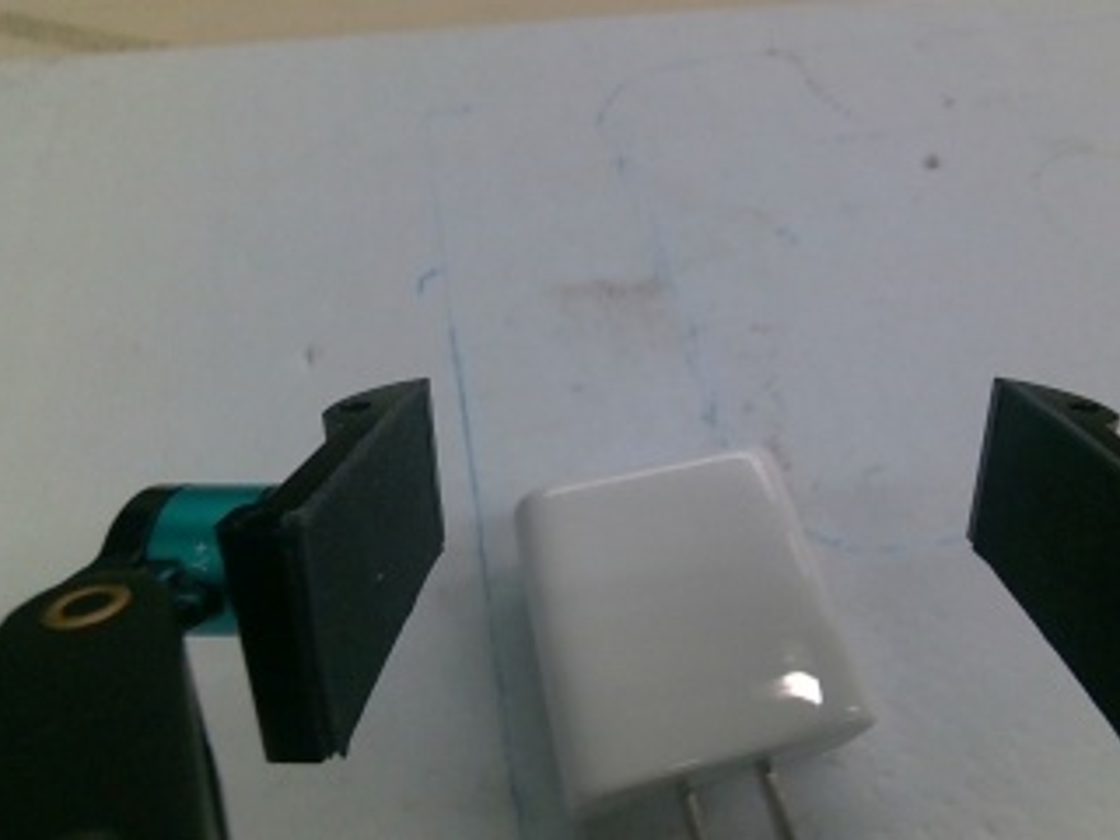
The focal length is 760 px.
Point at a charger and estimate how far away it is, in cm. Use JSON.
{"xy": [694, 624], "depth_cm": 11.6}
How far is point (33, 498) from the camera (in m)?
0.152
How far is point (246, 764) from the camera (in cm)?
12.7
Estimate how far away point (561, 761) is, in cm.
10.6
